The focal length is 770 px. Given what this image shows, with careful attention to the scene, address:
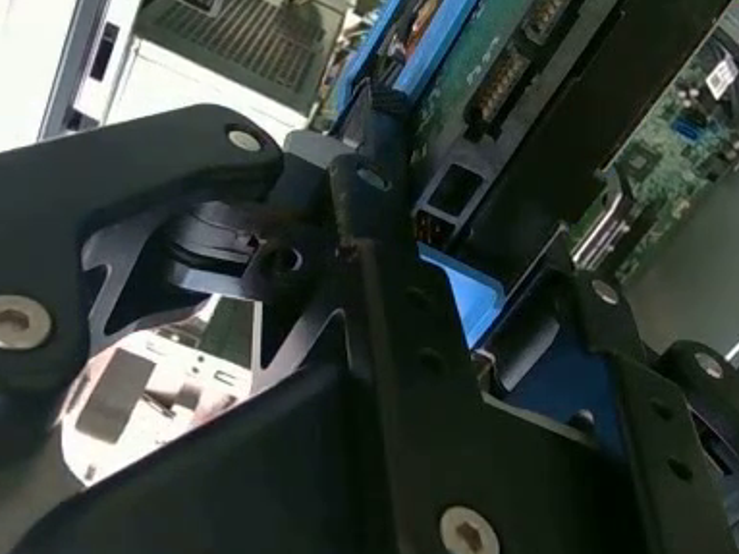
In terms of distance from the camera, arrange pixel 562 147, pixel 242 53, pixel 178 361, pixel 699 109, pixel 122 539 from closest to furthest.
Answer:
pixel 122 539 → pixel 562 147 → pixel 242 53 → pixel 178 361 → pixel 699 109

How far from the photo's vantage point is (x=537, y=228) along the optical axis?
13.3 centimetres

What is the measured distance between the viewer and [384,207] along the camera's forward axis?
11.5 centimetres

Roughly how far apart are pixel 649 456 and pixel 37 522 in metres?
0.065

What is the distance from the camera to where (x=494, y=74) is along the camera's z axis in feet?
0.402

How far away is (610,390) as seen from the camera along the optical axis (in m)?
0.102

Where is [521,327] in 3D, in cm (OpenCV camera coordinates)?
(2.7, 0.9, 13.5)

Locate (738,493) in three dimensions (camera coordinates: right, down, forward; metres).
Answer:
(0.053, 0.031, 0.110)

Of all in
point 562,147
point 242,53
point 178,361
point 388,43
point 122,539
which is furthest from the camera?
point 178,361

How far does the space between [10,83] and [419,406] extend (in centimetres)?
50.7

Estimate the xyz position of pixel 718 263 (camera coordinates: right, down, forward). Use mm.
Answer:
(202, -8, 435)

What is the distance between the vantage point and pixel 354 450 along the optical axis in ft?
0.260

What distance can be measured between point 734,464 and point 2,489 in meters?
0.095

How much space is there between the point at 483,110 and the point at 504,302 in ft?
0.115

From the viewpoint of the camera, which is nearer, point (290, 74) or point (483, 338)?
point (483, 338)

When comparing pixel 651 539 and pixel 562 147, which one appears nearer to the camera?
pixel 651 539

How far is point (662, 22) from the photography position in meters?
0.111

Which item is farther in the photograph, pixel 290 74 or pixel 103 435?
pixel 103 435

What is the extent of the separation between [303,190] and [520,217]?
38 mm

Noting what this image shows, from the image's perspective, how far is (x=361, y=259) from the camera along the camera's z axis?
0.097 m

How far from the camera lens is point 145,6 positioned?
12.99 inches

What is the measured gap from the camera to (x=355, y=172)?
0.393 feet

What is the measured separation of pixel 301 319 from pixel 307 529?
0.040m
